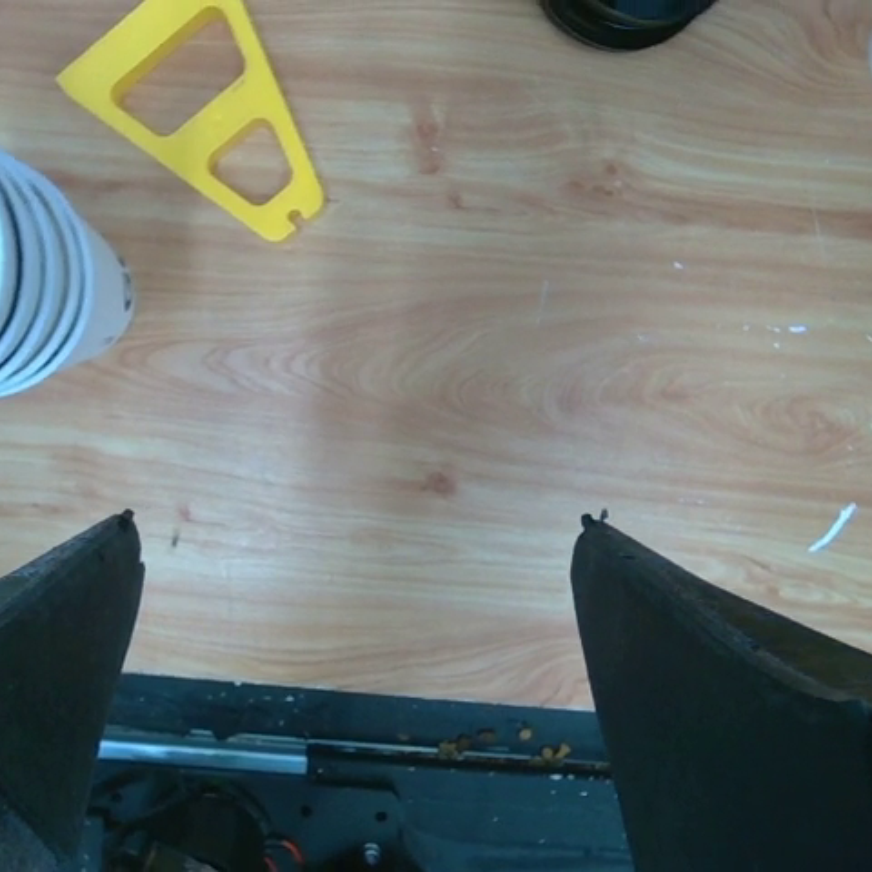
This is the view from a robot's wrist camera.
How far to the left or right of where the gripper is pointing is the yellow triangle?
(A) 12.2 cm right
(B) 12.2 cm left
Answer:
B
Tool tip moves 20 cm along its heading. Still short of the yellow triangle afterwards?
(A) Yes
(B) No
Answer:
A
